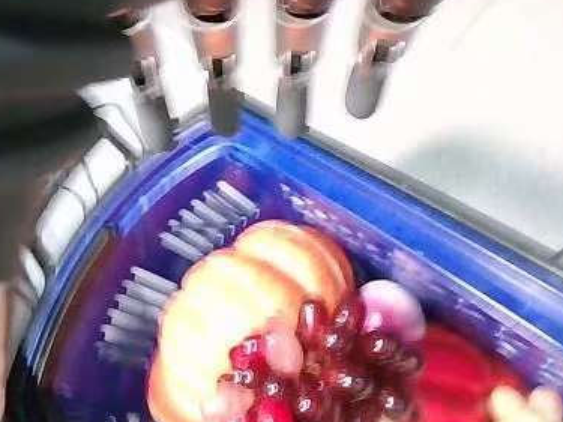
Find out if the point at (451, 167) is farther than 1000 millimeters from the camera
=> No.
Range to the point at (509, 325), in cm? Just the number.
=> 27.0
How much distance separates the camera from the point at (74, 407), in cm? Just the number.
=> 36.3
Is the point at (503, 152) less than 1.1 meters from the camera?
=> Yes.
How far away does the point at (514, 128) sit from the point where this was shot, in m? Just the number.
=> 0.700
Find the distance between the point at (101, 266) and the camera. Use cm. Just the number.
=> 41.0
